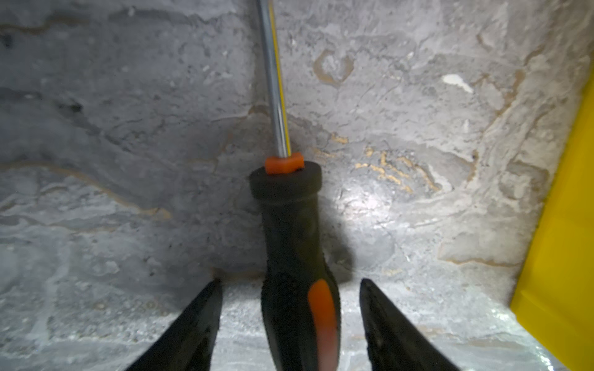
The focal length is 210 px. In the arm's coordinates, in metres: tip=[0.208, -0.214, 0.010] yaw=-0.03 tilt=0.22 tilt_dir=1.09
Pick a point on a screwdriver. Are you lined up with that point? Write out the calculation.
Screwdriver: pixel (300, 287)
Where the gripper would land: (291, 296)
Gap right in the image ~ 0.001 m
Gap up in the image ~ 0.020 m
Image right, in the arm's axes = (cos(yaw), sin(yaw)) = (cos(-0.03), sin(-0.03)) = (1.000, -0.030)
Image up, in the arm's axes = (-sin(yaw), cos(yaw)) = (0.030, 1.000)
Move = gap right * image right + gap up * image up = 0.001 * (1.000, -0.030) + 0.020 * (0.030, 1.000) = (0.002, 0.020) m
New position = tip + move = (0.208, -0.214) + (0.002, 0.020) = (0.210, -0.194) m
Length of the move = sqrt(0.002**2 + 0.020**2) = 0.02010 m
Lined up (within 0.02 m)? 0.02010 >= 0.02, so no
